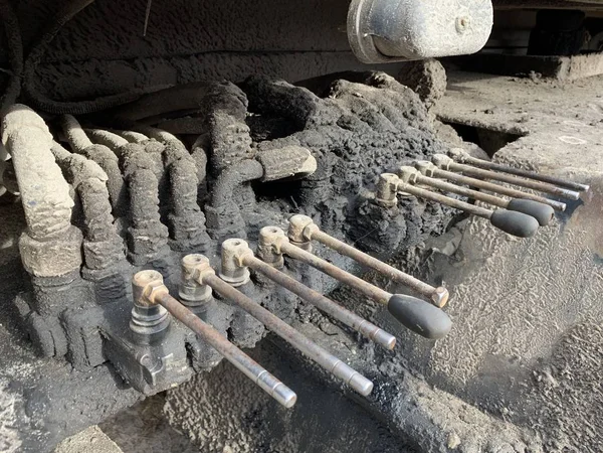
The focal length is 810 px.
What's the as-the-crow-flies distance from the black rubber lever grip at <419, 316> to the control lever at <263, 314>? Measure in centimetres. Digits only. 11.5
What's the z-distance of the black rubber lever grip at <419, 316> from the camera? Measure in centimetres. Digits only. 59.1
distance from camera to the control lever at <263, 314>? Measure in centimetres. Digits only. 60.1
